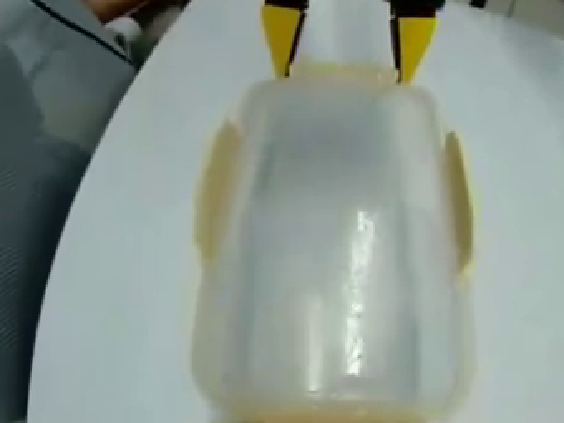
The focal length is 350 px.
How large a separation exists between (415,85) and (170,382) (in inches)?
13.15

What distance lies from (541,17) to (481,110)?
125.39 inches

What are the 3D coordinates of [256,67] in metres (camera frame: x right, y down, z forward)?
(-0.030, -0.151, 0.344)

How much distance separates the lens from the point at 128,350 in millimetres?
202

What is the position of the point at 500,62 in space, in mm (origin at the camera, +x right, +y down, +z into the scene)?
(267, -208, 362)

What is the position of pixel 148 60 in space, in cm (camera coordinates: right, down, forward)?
(-16.2, -18.6, 37.6)

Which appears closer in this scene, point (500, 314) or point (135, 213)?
point (500, 314)

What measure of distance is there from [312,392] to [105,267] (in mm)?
175

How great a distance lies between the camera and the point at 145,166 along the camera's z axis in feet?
0.926

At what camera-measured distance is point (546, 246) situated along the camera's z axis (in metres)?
0.223

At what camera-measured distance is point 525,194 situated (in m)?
0.250

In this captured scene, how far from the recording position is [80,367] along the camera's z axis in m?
0.197

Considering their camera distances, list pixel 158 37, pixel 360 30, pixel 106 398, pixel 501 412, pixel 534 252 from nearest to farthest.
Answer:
pixel 501 412, pixel 106 398, pixel 534 252, pixel 360 30, pixel 158 37

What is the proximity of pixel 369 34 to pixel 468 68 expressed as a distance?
123 millimetres

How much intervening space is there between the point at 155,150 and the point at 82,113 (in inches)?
5.15

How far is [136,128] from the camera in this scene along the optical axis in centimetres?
30.9

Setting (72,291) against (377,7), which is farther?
(377,7)

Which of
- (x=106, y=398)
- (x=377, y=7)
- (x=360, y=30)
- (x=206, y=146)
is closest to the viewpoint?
(x=106, y=398)

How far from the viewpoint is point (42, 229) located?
0.902ft

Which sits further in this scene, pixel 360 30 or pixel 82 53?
pixel 360 30

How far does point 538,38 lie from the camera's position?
425mm

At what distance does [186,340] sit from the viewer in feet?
0.669

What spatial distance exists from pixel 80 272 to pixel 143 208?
0.070 metres
